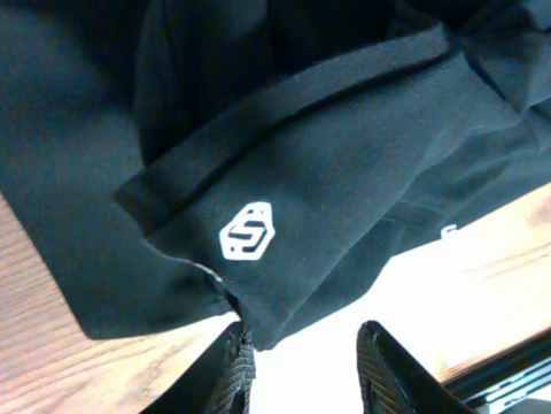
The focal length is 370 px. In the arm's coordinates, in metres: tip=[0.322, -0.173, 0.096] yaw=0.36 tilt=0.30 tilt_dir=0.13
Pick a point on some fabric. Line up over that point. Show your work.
Fabric: at (378, 115)
Going straight down, the gripper lands at: (274, 261)
Gap right in the picture ≈ 0.036 m
Gap up in the picture ≈ 0.044 m
Picture right, in the arm's axes = (cos(yaw), sin(yaw)) = (cos(0.36), sin(0.36)) = (0.936, 0.352)
Picture up, in the arm's axes = (-sin(yaw), cos(yaw)) = (-0.352, 0.936)
Move = gap right · picture right + gap up · picture up = 0.036 · (0.936, 0.352) + 0.044 · (-0.352, 0.936) = (0.018, 0.054) m
Goal = tip + move = (0.322, -0.173) + (0.018, 0.054) = (0.340, -0.119) m
Length of the move = √(0.018² + 0.054²) = 0.057 m
Lined up before the move (within 0.02 m)? 0.057 ≥ 0.02, so no
